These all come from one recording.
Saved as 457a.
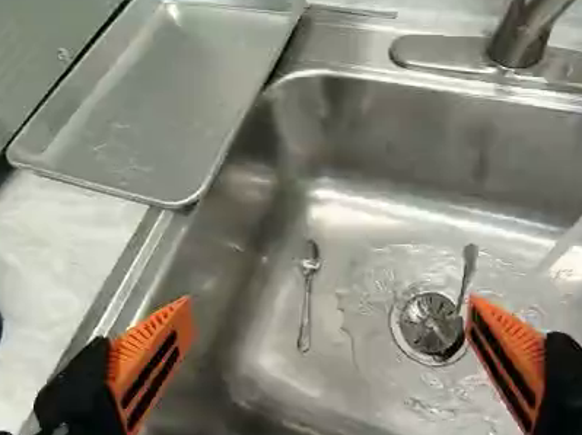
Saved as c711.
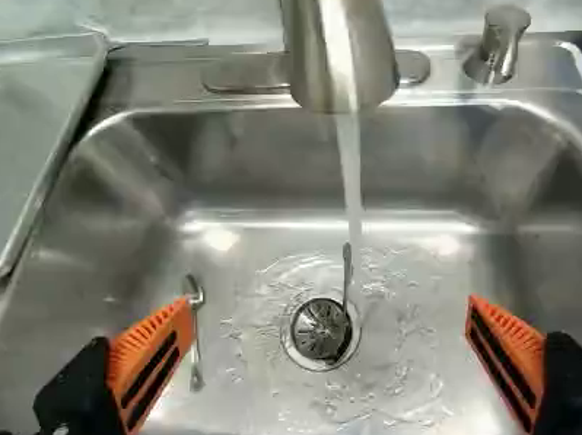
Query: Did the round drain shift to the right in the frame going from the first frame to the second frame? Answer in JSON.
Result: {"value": "no"}
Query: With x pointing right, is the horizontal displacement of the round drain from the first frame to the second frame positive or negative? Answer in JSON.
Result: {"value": "negative"}
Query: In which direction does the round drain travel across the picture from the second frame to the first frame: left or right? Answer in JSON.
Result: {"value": "right"}
